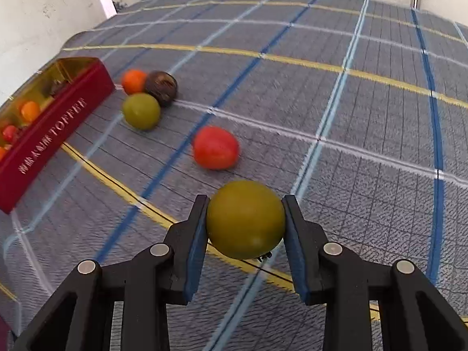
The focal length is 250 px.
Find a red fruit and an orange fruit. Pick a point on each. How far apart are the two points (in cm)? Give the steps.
Red fruit: at (216, 147), depth: about 17.3 cm
Orange fruit: at (135, 81), depth: about 24.7 cm
Gap in the image plane: about 12.1 cm
Depth gap = 24.7 - 17.3 = 7.4 cm
Distance = sqrt(gap in the image plane^2 + depth gap^2) = sqrt(12.1^2 + 7.4^2) = 14.2 cm
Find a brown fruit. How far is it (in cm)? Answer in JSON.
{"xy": [162, 88], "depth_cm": 23.8}
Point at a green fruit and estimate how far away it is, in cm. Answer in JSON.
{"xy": [246, 218], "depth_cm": 9.7}
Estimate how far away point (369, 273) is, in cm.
6.7
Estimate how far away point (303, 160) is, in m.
0.181
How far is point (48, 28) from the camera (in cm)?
121.5
